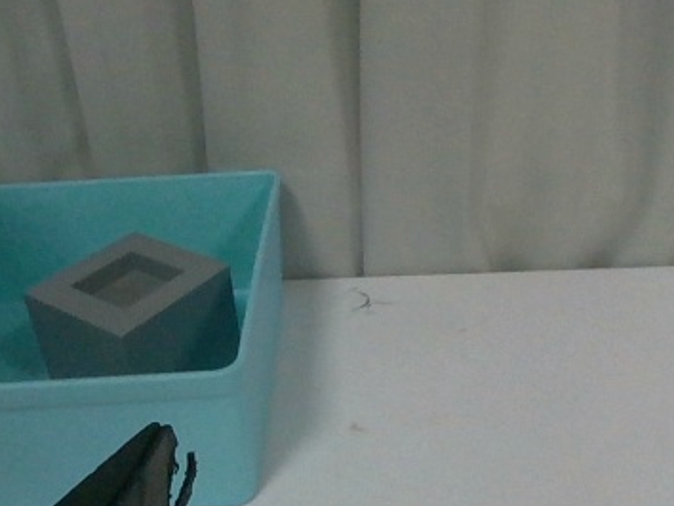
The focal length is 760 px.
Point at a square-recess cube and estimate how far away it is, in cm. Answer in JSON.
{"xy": [143, 307], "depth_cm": 44.6}
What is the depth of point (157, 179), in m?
0.555
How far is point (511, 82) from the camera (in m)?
0.534
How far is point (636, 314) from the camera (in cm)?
57.3
